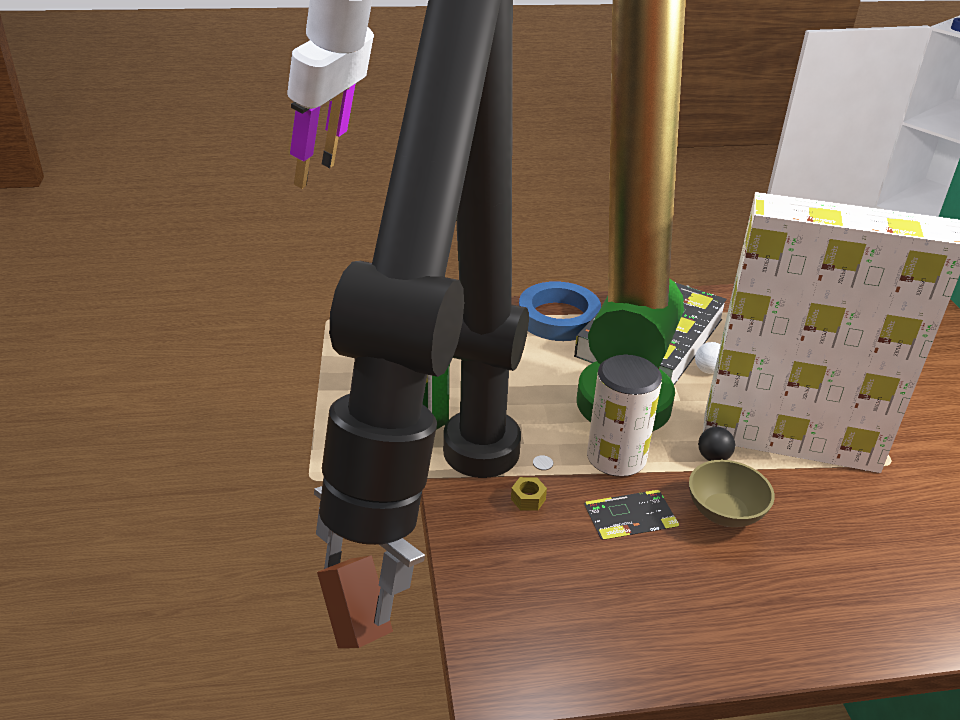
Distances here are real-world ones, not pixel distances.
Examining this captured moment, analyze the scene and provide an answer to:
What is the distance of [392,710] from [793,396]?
1019 mm

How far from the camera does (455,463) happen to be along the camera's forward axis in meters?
0.990

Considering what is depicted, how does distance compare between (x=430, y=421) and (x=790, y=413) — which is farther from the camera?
(x=790, y=413)

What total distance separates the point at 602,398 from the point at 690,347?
0.791 ft

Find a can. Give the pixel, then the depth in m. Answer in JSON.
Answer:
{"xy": [623, 414], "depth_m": 0.945}

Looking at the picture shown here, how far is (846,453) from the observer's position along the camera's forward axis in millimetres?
1014

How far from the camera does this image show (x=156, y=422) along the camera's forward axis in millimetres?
2268

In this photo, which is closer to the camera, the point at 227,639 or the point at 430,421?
the point at 430,421

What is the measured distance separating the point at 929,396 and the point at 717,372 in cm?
32.7

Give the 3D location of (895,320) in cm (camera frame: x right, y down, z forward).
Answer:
(41.1, -3.9, 90.9)

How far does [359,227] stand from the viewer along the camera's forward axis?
3.104 metres

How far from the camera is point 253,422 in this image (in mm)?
2280

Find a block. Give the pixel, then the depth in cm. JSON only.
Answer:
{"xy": [353, 601], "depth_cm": 67.7}

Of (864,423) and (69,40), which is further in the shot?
(69,40)

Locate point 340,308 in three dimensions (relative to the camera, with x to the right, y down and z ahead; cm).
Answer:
(-8.9, -3.3, 58.6)

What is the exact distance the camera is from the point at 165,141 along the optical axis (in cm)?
361.9

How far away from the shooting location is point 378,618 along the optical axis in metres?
0.667

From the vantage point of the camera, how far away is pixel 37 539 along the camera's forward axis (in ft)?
6.408

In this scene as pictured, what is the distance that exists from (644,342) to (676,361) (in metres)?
0.152
